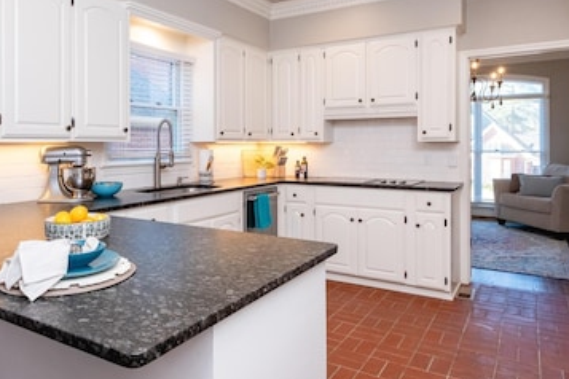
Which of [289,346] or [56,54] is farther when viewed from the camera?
[56,54]

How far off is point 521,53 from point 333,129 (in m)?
1.77

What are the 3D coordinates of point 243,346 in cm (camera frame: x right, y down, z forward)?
(-11, 39, 120)

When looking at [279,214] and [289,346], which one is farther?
[279,214]

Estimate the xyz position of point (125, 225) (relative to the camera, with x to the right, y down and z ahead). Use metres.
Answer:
(-0.73, 0.16, 2.02)

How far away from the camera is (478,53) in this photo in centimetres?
420

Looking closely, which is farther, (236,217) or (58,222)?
(236,217)

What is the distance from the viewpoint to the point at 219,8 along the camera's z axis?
13.0ft

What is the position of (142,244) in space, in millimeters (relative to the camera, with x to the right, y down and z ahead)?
(-525, 198, 1650)

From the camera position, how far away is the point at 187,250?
1564mm

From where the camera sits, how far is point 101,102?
283cm

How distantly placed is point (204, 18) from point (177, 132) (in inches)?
40.9

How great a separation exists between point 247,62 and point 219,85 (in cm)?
59

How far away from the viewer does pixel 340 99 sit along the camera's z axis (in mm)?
4465

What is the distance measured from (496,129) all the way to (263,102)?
18.2 ft

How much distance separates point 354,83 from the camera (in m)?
4.39

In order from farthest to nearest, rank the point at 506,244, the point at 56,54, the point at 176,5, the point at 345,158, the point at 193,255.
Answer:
the point at 506,244 → the point at 345,158 → the point at 176,5 → the point at 56,54 → the point at 193,255

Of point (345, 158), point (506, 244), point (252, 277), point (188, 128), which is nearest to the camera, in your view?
point (252, 277)

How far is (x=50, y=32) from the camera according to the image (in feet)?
8.06

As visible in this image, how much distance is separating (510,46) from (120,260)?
3.91 metres

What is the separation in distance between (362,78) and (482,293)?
2125 millimetres

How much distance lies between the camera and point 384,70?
4.25 meters

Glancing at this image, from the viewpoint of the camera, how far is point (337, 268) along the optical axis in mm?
4333
